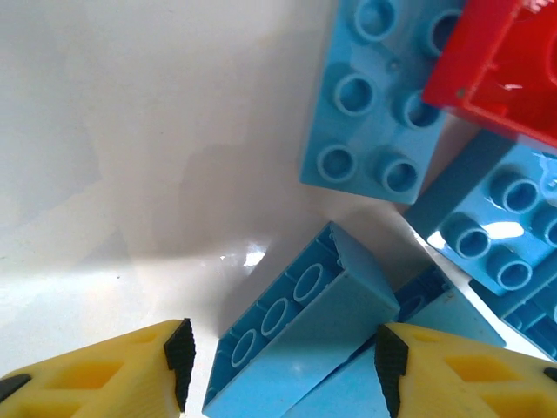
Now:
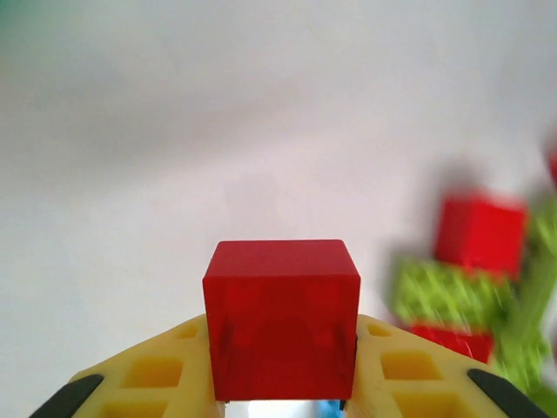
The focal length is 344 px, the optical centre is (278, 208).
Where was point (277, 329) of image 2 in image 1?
moved
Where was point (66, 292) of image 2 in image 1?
out of view
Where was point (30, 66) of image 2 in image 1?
out of view
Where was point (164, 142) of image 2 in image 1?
out of view
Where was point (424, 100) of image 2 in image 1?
out of view
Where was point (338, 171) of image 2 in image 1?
out of view
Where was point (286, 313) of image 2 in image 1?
moved
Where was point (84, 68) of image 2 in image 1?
out of view
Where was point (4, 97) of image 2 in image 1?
out of view
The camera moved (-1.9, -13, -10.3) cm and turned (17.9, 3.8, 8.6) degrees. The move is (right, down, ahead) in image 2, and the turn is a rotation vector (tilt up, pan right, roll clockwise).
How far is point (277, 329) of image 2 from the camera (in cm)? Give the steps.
Match in image 1: it moved, so can't triangulate
Depth ~ 6.9 cm
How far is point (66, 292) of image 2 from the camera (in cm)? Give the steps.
Match in image 1: out of view, so can't triangulate
Depth ~ 19.2 cm
